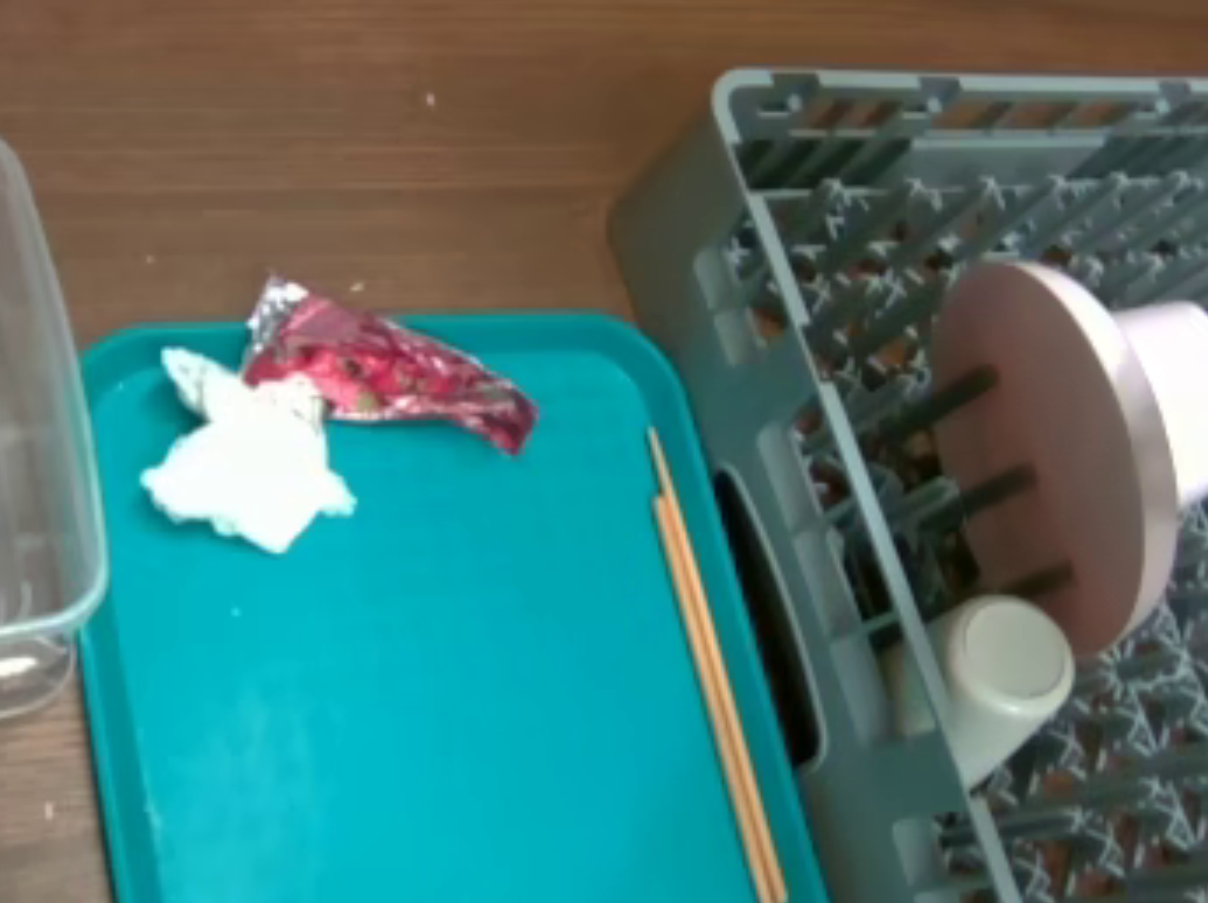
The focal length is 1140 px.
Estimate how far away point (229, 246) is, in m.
0.532
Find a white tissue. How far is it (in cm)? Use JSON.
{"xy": [250, 481], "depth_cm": 47.0}
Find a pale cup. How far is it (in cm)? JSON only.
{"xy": [1003, 673], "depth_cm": 47.6}
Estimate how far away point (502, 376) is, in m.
0.560
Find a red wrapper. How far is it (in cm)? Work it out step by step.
Pixel: (390, 369)
Edges: (250, 326), (531, 434)
Size in the image = √((531 - 250)² + (434 - 326)²) = 301 px
Physical size ≈ 13.7 cm
Distance from the camera = focal length · physical size / size in the image = 1140 · 13.7 / 301 = 51.9 cm
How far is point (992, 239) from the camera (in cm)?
68.3
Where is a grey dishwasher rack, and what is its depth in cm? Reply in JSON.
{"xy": [971, 148], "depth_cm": 65.3}
